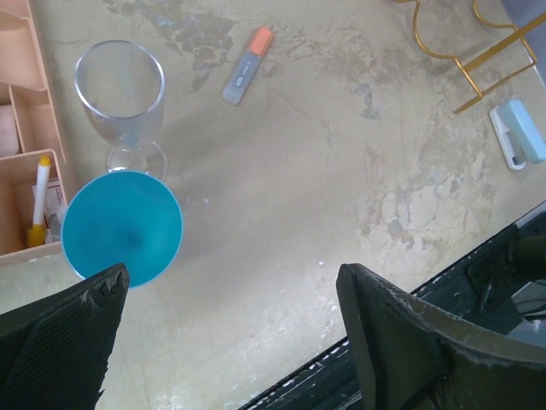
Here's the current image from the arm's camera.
If a grasp were aimed at the exact centre of this view, on which side of the gripper would the blue bowl at (122, 221) be, left or right? left
Which vertical line of a 3x3 composition grid lies farther from the blue bowl at (122, 221): right or left? right
